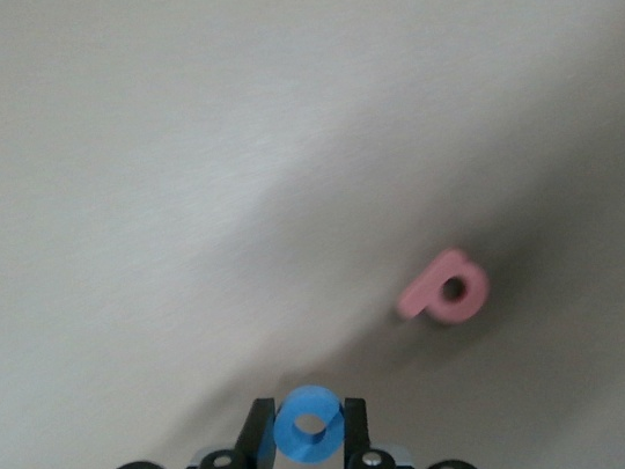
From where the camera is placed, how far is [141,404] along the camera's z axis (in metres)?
0.19

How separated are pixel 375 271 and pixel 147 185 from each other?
0.313 feet

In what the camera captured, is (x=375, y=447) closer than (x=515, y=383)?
Yes

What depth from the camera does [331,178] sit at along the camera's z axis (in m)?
0.17

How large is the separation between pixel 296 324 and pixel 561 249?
0.11 meters

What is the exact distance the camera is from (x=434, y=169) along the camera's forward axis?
17.3 cm

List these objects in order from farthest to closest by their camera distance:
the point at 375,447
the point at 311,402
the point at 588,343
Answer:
the point at 588,343 > the point at 311,402 > the point at 375,447

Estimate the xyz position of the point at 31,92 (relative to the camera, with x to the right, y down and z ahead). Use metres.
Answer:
(-0.107, -0.054, 0.178)

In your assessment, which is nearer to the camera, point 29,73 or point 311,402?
point 311,402

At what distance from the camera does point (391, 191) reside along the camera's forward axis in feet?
0.57

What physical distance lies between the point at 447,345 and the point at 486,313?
21mm

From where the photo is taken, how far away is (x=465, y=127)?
171 mm

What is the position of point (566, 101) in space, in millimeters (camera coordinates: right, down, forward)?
(98, -51, 169)

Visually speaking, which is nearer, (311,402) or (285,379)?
(311,402)

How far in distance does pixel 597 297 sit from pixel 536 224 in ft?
0.13

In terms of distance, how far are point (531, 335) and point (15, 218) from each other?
0.695 feet

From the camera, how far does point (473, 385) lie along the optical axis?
178 mm

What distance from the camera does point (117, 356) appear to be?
185 mm

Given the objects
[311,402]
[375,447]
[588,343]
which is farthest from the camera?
[588,343]

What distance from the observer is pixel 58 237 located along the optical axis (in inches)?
7.18

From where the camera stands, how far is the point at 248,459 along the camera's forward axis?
0.12m

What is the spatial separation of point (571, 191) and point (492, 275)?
0.146ft

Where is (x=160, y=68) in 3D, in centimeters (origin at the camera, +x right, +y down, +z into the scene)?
(-5.7, -6.3, 17.5)
